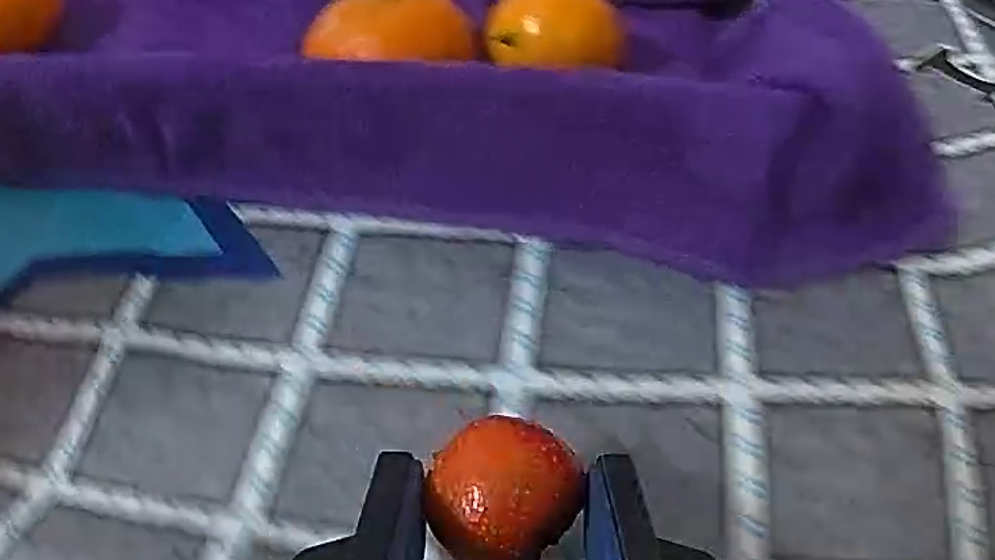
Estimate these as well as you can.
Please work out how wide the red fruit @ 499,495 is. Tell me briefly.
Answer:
Just about 0.022 m.
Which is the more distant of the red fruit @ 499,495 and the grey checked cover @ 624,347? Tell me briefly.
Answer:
Farther: the grey checked cover
